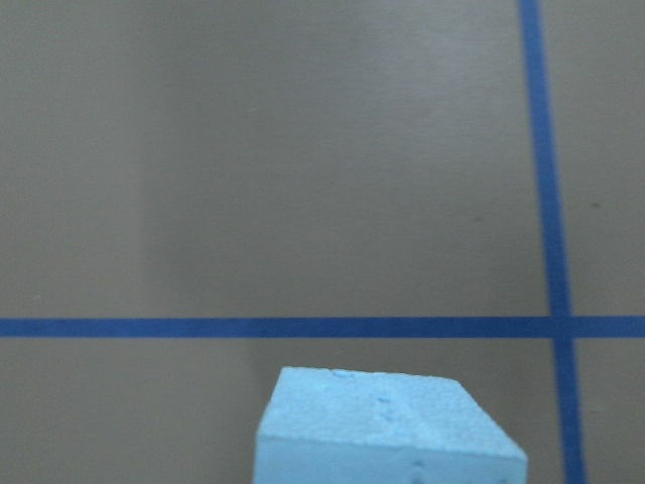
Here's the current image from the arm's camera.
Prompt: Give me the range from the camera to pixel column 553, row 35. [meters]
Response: 0.229 m

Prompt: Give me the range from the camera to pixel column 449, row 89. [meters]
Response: 0.234 m

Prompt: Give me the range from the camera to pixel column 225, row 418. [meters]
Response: 0.233 m

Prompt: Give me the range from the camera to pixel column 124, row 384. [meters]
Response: 0.241 m

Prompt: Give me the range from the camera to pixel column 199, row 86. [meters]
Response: 0.254 m

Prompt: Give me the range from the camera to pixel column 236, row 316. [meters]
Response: 0.239 m

